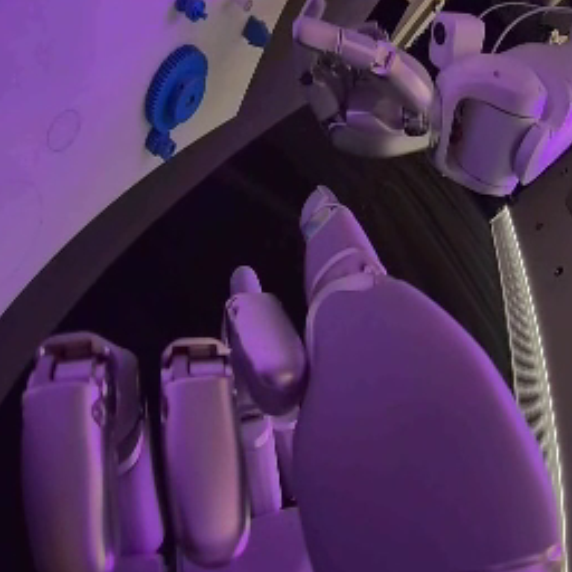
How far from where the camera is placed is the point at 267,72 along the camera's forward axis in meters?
0.397

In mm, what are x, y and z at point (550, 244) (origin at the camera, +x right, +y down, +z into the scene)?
(2035, -322, 1761)

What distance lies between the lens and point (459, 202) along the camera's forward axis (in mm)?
2156

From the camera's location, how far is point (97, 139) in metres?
0.184

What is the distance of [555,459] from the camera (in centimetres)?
103.8

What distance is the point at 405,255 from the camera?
1.310 metres

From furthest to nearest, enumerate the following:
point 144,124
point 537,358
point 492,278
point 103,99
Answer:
1. point 492,278
2. point 537,358
3. point 144,124
4. point 103,99

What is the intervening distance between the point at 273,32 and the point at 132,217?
239 millimetres

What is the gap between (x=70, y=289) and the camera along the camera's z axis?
0.262 metres

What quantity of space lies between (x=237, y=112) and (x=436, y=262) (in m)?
1.385

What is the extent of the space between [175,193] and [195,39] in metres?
0.206

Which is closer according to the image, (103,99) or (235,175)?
(103,99)

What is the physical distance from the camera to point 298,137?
114.3 cm

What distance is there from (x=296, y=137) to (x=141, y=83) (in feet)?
3.323

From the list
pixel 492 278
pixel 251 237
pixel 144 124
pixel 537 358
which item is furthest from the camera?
pixel 492 278

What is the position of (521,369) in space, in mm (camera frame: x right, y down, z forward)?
(1502, 403, 1509)

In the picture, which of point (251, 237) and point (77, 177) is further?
point (251, 237)

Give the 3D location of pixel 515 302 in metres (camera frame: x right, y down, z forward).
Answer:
(1.706, 0.063, 1.835)

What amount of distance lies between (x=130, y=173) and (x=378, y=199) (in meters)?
1.270

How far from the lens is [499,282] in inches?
79.59

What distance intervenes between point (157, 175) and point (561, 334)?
2144 mm

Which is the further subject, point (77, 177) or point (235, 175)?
point (235, 175)

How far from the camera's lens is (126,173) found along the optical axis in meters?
0.244
